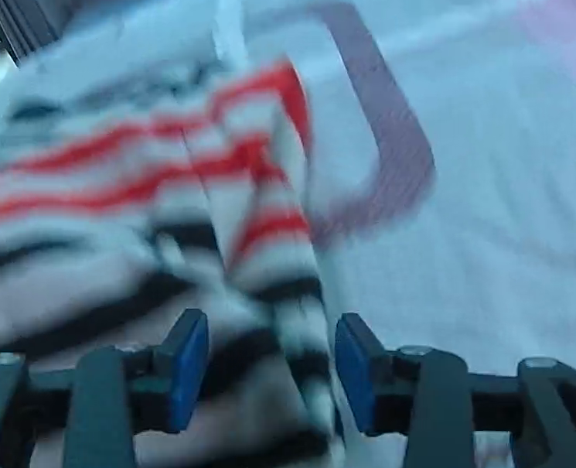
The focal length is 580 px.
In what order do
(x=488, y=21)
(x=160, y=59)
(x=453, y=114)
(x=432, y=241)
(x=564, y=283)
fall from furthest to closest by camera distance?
(x=160, y=59)
(x=488, y=21)
(x=453, y=114)
(x=432, y=241)
(x=564, y=283)

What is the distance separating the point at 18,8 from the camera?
172.6cm

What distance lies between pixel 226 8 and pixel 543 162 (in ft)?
1.11

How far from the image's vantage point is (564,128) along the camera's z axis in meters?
0.26

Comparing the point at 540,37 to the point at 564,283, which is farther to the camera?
the point at 540,37

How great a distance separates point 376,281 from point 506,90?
13.5 cm

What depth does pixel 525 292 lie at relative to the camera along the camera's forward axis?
0.703 feet

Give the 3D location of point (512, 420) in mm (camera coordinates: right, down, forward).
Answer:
(38, 32, 90)

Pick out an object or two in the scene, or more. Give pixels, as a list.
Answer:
- sweater (131, 159)

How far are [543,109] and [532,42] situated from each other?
64 mm

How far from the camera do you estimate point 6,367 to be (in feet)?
0.28

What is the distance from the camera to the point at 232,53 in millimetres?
425

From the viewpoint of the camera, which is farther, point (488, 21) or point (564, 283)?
point (488, 21)

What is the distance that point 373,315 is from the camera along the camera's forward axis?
234 mm

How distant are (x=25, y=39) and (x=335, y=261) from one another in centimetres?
194.5

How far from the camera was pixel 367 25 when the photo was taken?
1.262 feet

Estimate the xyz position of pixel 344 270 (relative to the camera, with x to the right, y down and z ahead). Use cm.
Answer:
(2.5, 1.6, 25.5)

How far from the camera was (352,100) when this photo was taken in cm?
33.3
